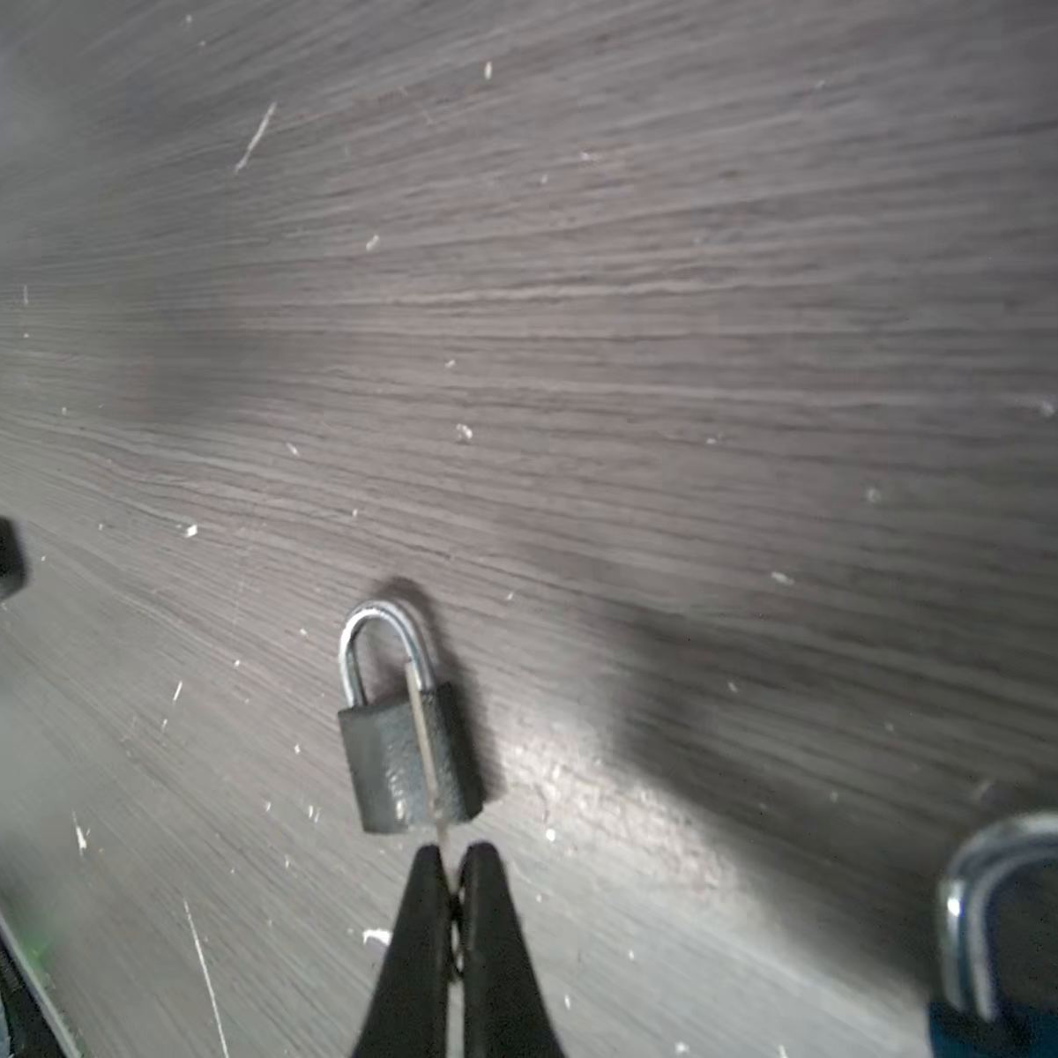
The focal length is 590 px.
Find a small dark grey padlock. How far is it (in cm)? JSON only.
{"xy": [378, 729], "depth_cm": 13.8}
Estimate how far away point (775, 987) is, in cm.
10.0
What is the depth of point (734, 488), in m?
0.100
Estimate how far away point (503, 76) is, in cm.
12.3
